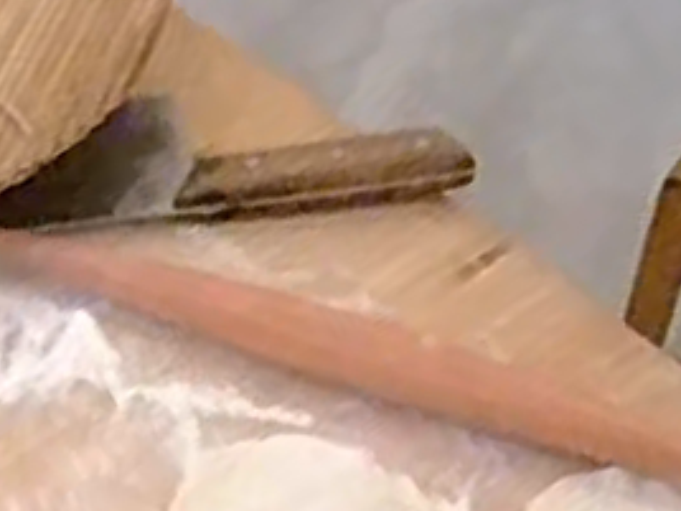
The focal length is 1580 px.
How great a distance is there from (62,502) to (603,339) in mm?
220

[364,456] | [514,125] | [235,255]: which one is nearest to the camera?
[364,456]

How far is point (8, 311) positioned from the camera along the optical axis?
0.615m

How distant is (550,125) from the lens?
5.217 feet

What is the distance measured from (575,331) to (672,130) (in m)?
0.966

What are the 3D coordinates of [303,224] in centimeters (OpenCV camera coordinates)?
(-1.6, -1.3, 66.4)

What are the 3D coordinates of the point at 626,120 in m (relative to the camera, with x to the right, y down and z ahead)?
(0.279, -0.132, 1.563)

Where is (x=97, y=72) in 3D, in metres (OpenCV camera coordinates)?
(-0.101, -0.076, 0.649)

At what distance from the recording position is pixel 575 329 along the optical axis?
628 millimetres

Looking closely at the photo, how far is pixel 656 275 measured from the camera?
1095 mm

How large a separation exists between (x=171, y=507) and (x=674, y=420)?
0.185 meters

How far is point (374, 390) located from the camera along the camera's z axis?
593mm

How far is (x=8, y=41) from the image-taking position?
659 mm

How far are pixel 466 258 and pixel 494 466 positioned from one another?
0.112 meters

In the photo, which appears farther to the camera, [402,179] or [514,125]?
[514,125]

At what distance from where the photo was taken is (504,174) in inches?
62.73

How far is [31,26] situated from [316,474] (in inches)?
9.29

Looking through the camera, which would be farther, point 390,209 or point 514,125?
point 514,125

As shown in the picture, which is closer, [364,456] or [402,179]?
[364,456]

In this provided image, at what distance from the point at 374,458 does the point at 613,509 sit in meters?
0.085

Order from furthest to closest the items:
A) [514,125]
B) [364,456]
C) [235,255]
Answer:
[514,125] → [235,255] → [364,456]

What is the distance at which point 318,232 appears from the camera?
66.4cm

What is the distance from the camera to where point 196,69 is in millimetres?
730
